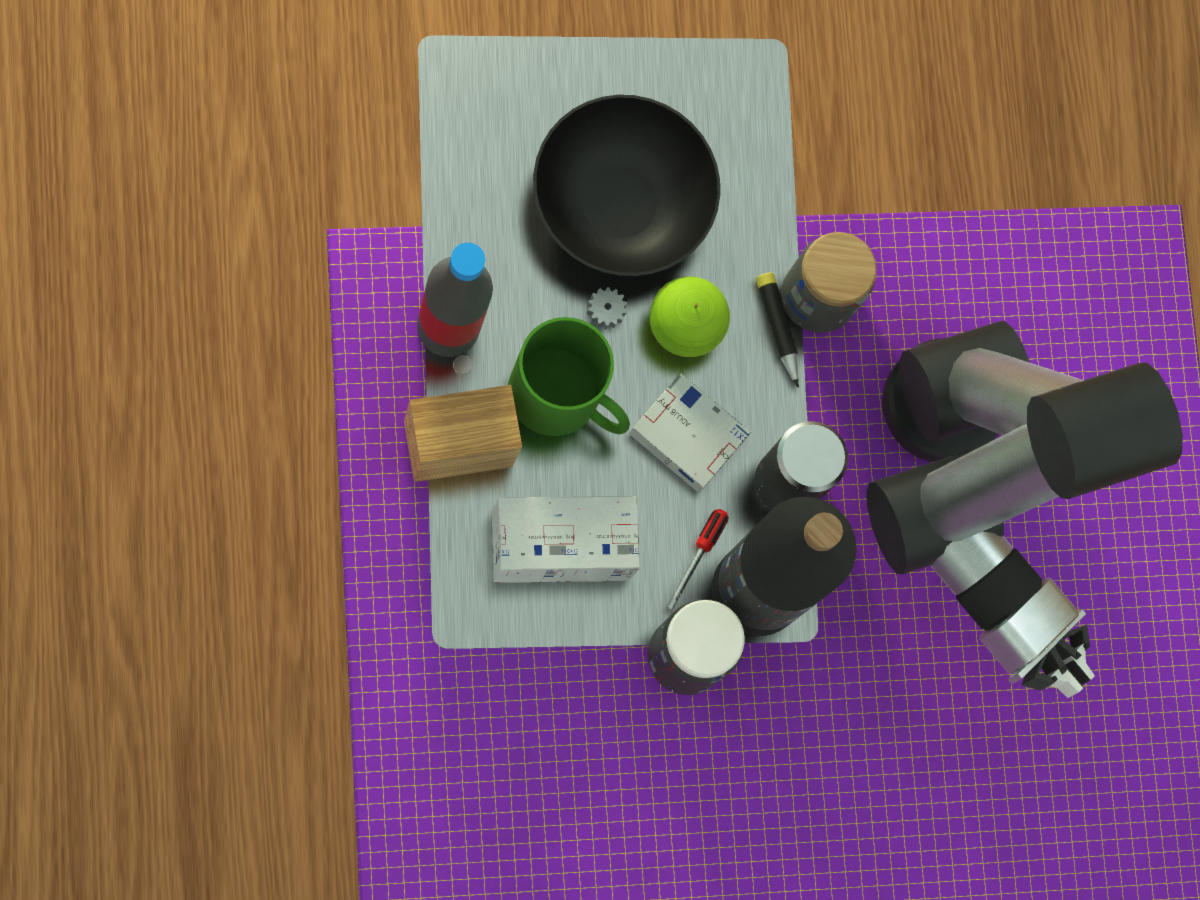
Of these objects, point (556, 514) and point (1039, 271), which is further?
point (1039, 271)

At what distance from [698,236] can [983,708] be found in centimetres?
52.1

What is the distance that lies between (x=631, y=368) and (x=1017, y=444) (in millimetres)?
446

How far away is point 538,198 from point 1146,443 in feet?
2.165

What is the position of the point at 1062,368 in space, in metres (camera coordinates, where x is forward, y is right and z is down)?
(2.703, 0.450, -0.079)

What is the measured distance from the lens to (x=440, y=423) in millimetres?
2518

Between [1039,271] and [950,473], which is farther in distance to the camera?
[1039,271]

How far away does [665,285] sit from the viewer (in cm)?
262.1

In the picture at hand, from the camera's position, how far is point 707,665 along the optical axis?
247.5 centimetres

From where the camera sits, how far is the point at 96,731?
11.163ft

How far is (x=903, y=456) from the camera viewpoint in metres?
2.663

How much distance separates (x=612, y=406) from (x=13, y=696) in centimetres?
118.0

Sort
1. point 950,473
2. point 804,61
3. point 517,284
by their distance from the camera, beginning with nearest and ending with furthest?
point 950,473 < point 517,284 < point 804,61

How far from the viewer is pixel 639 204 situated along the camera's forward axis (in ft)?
8.786

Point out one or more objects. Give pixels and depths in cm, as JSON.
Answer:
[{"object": "screwdriver", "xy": [703, 547], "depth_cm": 260.4}, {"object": "bottle", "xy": [785, 565], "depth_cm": 236.1}]

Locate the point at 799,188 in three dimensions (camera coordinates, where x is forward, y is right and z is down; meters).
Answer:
(3.667, 0.264, -0.345)

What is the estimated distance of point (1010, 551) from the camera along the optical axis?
99.12 inches

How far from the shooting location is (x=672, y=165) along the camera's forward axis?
2.678 metres
